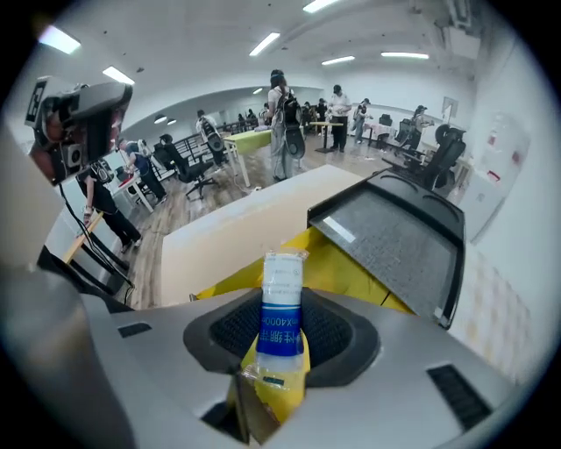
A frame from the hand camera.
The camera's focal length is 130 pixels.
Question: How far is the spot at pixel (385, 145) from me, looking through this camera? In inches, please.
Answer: 140 inches

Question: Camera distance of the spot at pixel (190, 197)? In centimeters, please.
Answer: 215 centimeters

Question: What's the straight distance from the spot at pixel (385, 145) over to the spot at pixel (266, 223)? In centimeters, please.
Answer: 568 centimeters

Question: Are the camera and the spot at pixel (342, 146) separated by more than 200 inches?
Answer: nope

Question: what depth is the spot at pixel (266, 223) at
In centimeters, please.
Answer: 29 centimeters

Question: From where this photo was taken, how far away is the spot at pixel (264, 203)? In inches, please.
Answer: 13 inches

